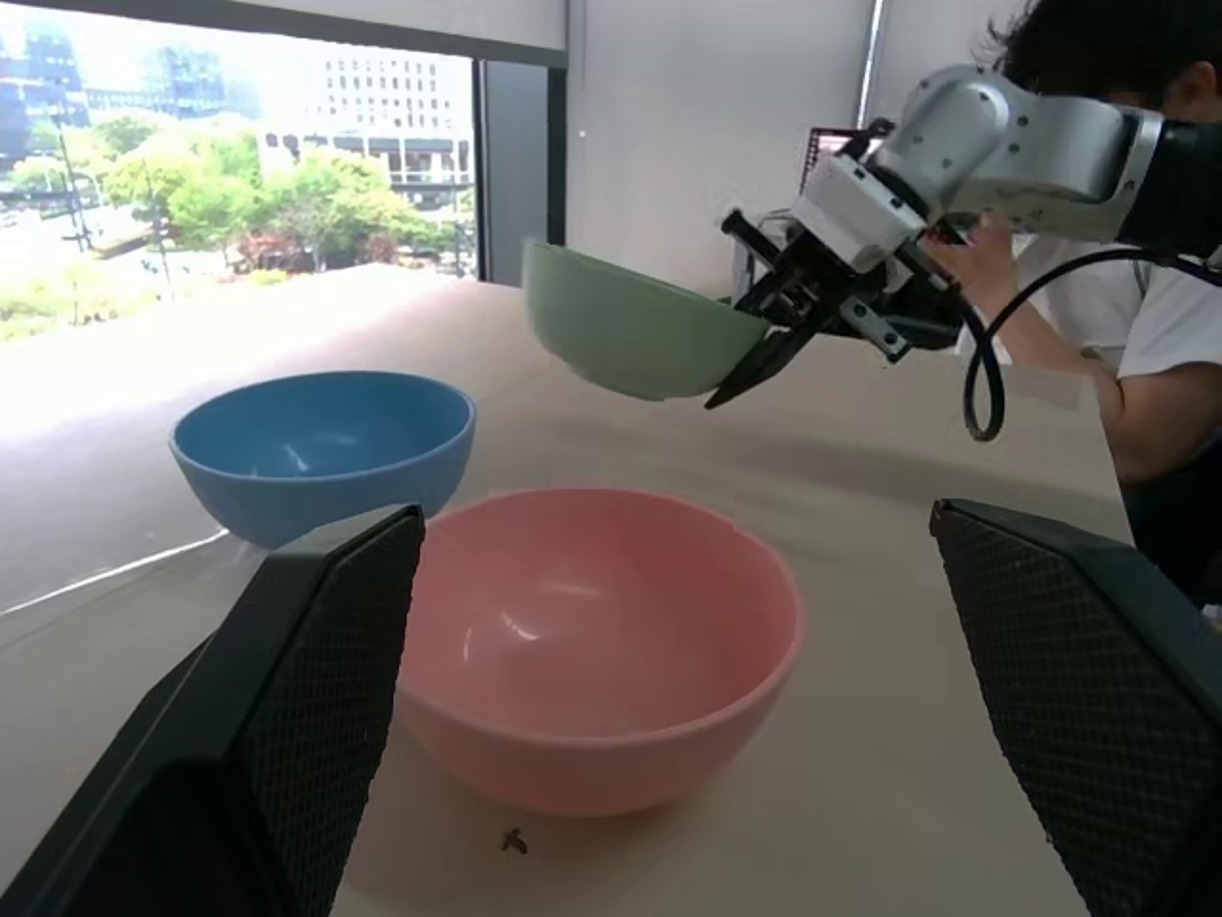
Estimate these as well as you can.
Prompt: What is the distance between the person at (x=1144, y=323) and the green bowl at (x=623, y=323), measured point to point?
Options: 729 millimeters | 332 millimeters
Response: 729 millimeters

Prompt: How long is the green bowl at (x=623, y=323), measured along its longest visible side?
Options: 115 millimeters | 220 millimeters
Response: 115 millimeters

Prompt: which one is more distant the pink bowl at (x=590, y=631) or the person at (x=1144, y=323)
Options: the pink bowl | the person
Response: the person

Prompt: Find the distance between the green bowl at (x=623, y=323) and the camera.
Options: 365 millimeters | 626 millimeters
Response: 365 millimeters

